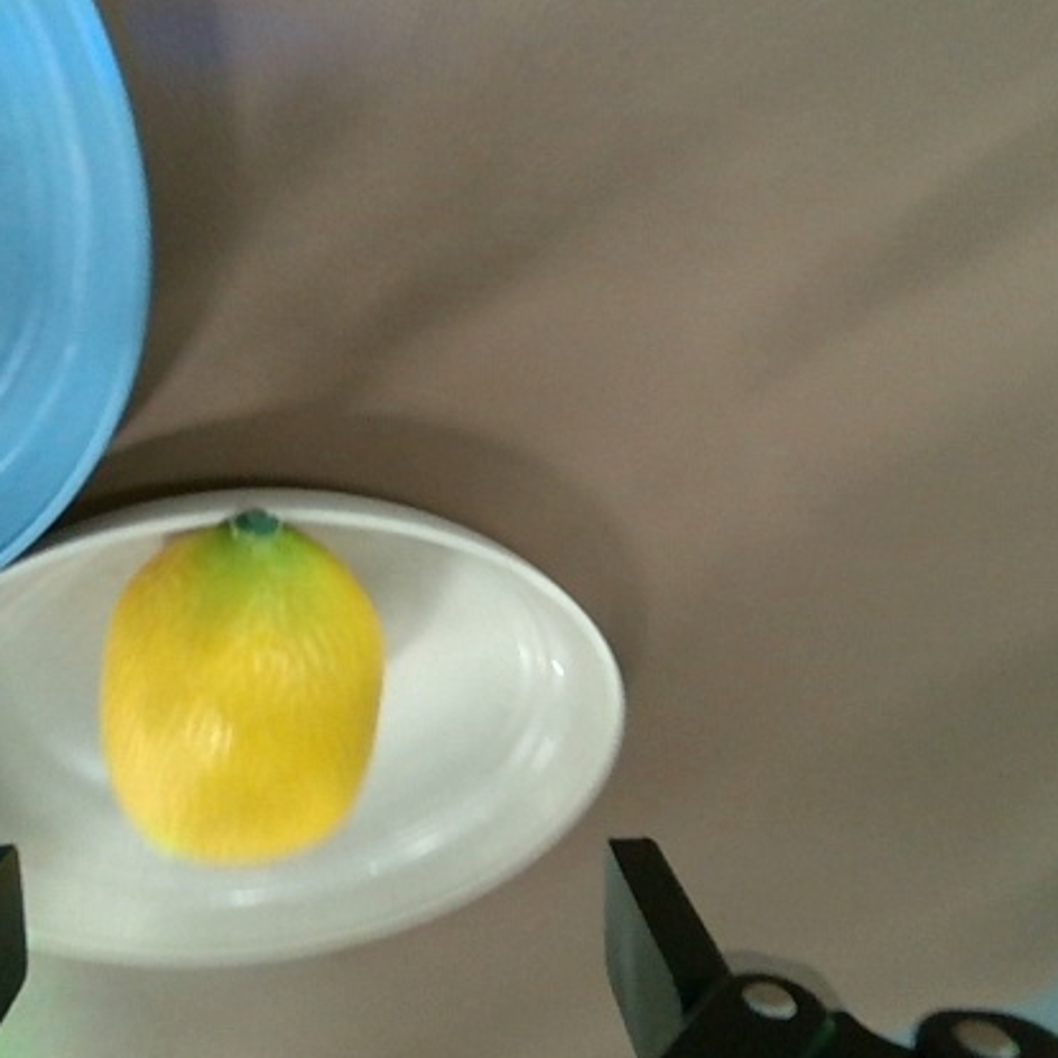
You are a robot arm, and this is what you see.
Can you estimate how wide the oval yellow lemon actually is in centimetres? A rough figure will do.
6 centimetres
which is nearer, the worktop or the beige plate
the worktop
What's the 3D distance the worktop at column 789, row 263 to the oval yellow lemon at column 246, row 687 in centimetres? A rough figure will do.
15 centimetres
What distance is the oval yellow lemon from the camera at in centimetres? A rough figure will do.
21 centimetres
